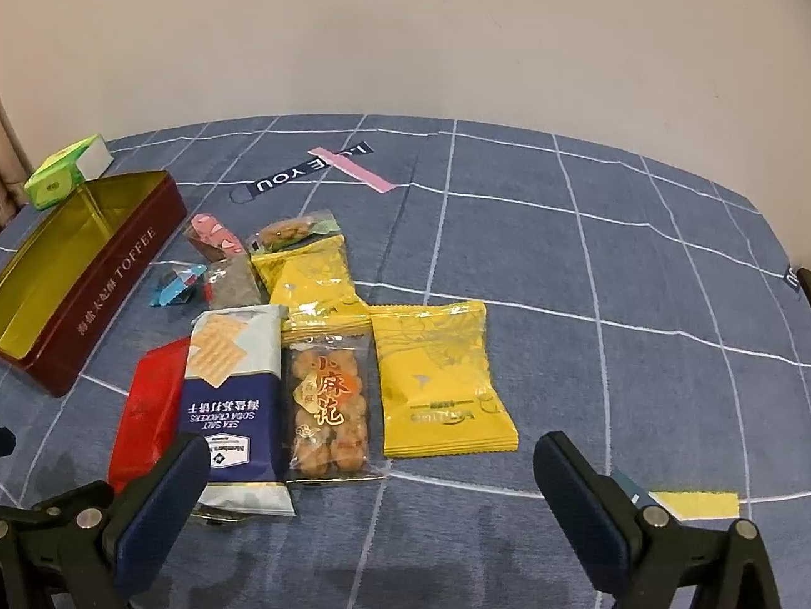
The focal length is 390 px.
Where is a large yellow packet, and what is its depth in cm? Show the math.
Pixel: (443, 405)
Edge pixels: (380, 384), (489, 373)
Size in the image = sqrt((489 - 380)^2 + (384 - 373)^2) = 110 px
Real size: about 6.0 cm
Distance from the camera = focal length * real size / size in the image = 390 * 6.0 / 110 = 21.3 cm
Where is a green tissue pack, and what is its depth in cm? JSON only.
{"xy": [83, 159], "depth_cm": 42.1}
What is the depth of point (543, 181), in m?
0.342
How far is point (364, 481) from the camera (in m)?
0.190
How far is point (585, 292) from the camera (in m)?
0.254
